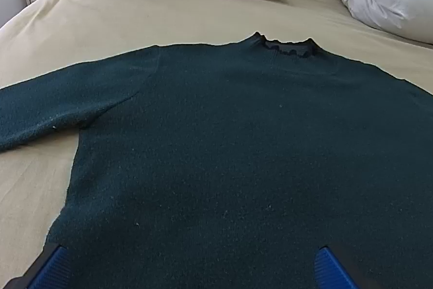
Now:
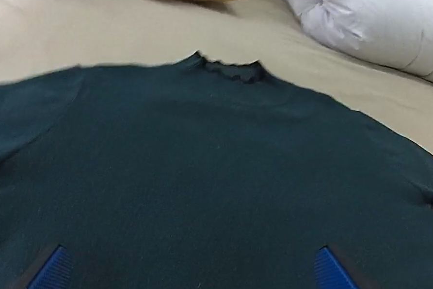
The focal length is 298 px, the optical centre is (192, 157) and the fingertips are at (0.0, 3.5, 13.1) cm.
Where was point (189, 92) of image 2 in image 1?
[253, 64]
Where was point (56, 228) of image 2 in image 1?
[149, 163]
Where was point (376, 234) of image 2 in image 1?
[423, 180]
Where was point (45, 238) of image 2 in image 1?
[136, 174]
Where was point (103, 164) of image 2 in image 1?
[185, 117]
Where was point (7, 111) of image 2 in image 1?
[96, 82]
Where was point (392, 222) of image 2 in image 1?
out of view
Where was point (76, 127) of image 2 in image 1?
[160, 90]
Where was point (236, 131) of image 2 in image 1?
[295, 94]
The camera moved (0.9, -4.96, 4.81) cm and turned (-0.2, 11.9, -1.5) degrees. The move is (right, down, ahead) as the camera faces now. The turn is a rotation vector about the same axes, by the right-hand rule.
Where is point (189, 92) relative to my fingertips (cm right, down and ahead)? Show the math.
Same point in image 1: (253, 64)
Lens distortion: too large to triangulate
Estimated depth ≈ 34.2 cm
Right of the camera = (x − centre x) × depth / focal length = (189 − 192) × 34.2 / 298 = -0.3 cm
Down from the camera = (y − centre y) × depth / focal length = (92 − 157) × 34.2 / 298 = -7.5 cm
Offset = (right, down, depth) − fingertips = (-0.3, -7.5, 34.2) − (0.0, 3.5, 13.1) = (-0.3, -11.0, 21.1) cm
Would closing now pinch that exact spot? no
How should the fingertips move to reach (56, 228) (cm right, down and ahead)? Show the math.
Same point in image 1: (149, 163)
Lens distortion: too large to triangulate
Estimated depth ≈ 19.7 cm
Right of the camera ≈ -9.9 cm
Down from the camera ≈ 5.1 cm
Offset = (right, down, depth) − fingertips = (-9.9, 5.1, 19.7) − (0.0, 3.5, 13.1) = (-9.9, 1.6, 6.6) cm
Would closing now pinch that exact spot? no
